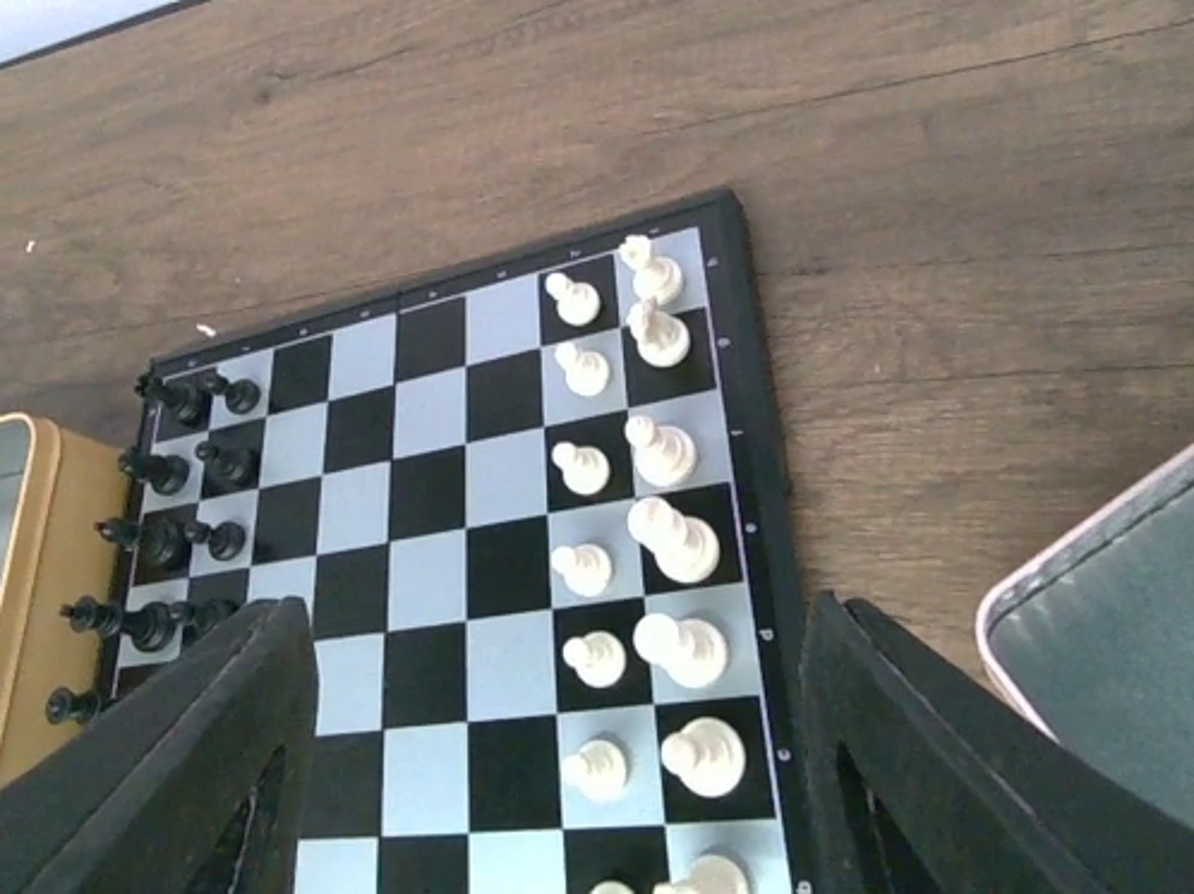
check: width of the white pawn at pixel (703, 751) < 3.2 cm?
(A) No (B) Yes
(B) Yes
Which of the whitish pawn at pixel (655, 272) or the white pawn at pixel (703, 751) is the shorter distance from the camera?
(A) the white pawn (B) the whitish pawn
(A) the white pawn
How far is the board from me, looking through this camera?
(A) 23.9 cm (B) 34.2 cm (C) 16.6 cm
(B) 34.2 cm
